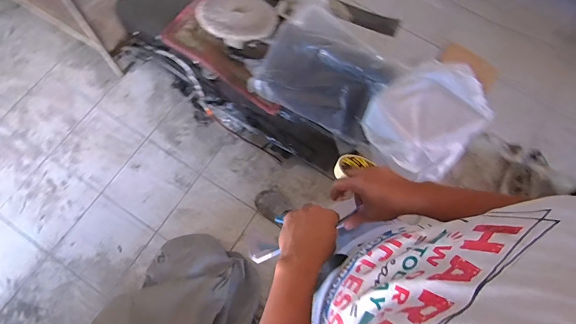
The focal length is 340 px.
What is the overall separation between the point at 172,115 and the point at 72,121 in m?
0.47

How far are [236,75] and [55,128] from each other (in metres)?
1.00

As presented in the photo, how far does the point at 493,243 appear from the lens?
0.915 ft

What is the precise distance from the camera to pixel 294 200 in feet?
5.00

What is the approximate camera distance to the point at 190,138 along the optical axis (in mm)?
1601

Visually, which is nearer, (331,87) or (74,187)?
(331,87)

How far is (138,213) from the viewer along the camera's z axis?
1487 mm

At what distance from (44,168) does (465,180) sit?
196.5 cm

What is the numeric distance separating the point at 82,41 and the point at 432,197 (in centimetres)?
179.1

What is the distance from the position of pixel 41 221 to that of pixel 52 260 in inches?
7.15

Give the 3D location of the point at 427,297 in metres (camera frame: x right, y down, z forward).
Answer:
(0.116, 0.112, 0.282)

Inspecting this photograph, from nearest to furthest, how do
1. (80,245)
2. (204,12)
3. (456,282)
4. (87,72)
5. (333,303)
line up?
(456,282), (333,303), (204,12), (80,245), (87,72)

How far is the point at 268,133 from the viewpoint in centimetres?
148.3

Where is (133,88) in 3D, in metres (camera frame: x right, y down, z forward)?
(-0.749, -0.357, 1.640)

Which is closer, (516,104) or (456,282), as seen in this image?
(456,282)

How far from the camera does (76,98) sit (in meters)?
1.65

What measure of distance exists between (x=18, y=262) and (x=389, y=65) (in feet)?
5.49

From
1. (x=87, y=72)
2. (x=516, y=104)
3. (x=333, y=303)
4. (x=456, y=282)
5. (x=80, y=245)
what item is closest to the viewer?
(x=456, y=282)

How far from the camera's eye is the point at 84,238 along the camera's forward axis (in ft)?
4.80

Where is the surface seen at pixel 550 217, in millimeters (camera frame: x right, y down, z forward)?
(209, 44, 269)

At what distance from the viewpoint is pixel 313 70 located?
1089 mm

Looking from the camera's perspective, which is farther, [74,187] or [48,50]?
[48,50]

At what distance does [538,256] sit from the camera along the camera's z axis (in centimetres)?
24.0
